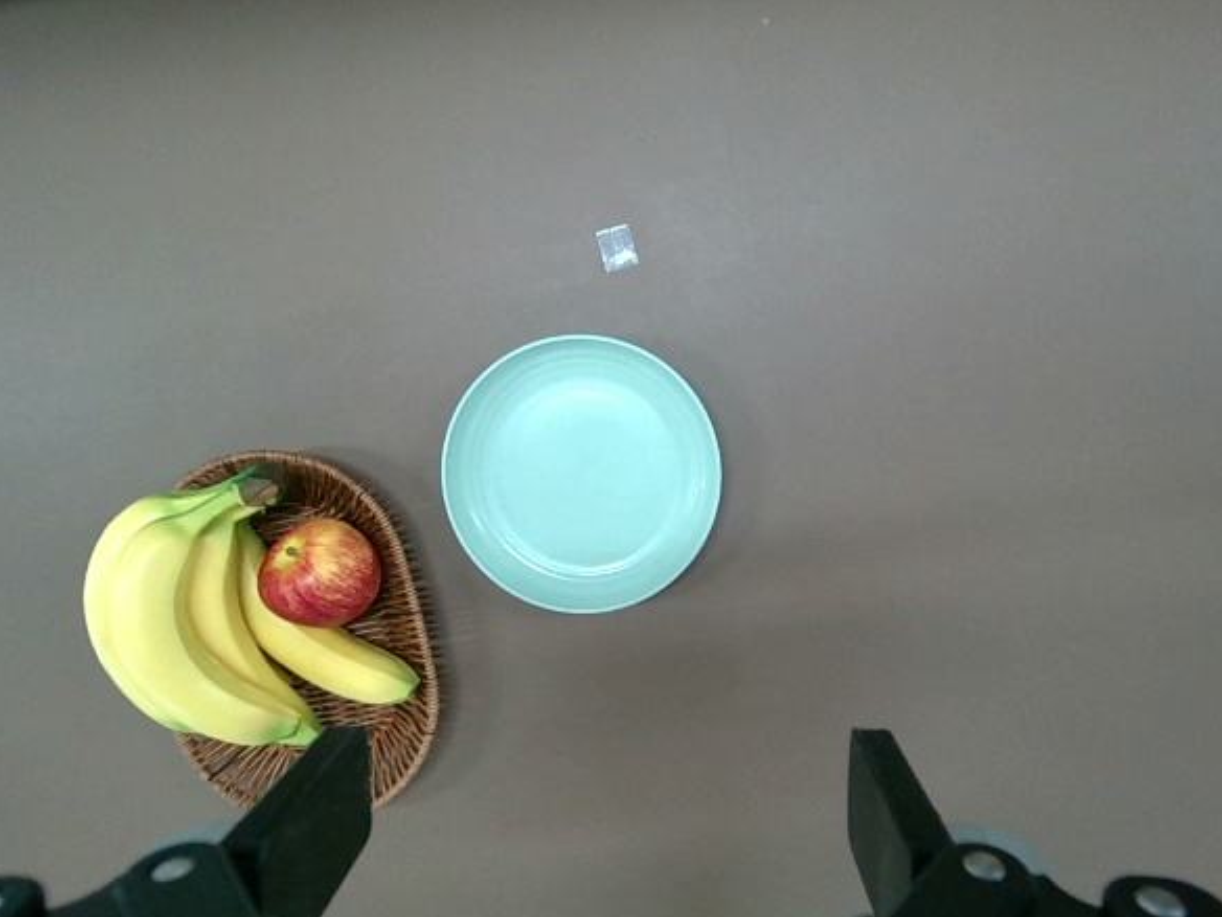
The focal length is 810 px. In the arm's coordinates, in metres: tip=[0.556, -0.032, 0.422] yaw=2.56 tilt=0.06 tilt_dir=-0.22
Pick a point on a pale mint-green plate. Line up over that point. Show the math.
Pale mint-green plate: pixel (582, 476)
Spot straight below the gripper: (684, 460)
Error right in the image ≈ -0.074 m
Error up in the image ≈ -0.011 m
Image right, in the arm's axes = (cos(yaw), sin(yaw)) = (cos(2.56), sin(2.56)) = (-0.836, 0.549)
Image up, in the arm's axes = (-sin(yaw), cos(yaw)) = (-0.549, -0.836)
Move = error right × image right + error up × image up = -0.074 × (-0.836, 0.549) + (-0.011) × (-0.549, -0.836) = (0.068, -0.031) m
Goal = tip + move = (0.556, -0.032) + (0.068, -0.031) = (0.624, -0.063) m
Distance to move = √(0.068² + (-0.031)²) = 0.075 m
Lined up before the move (within 0.02 m)? 0.075 ≥ 0.02, so no
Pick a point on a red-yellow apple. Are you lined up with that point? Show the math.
Red-yellow apple: pixel (317, 570)
Spot straight below the gripper: (684, 460)
Error right in the image ≈ -0.246 m
Error up in the image ≈ -0.065 m
Image right, in the arm's axes = (cos(yaw), sin(yaw)) = (cos(2.56), sin(2.56)) = (-0.836, 0.549)
Image up, in the arm's axes = (-sin(yaw), cos(yaw)) = (-0.549, -0.836)
Move = error right × image right + error up × image up = -0.246 × (-0.836, 0.549) + (-0.065) × (-0.549, -0.836) = (0.241, -0.081) m
Goal = tip + move = (0.556, -0.032) + (0.241, -0.081) = (0.797, -0.113) m
Distance to move = √(0.241² + (-0.081)²) = 0.254 m
Lined up (within 0.02 m)? 0.254 ≥ 0.02, so no
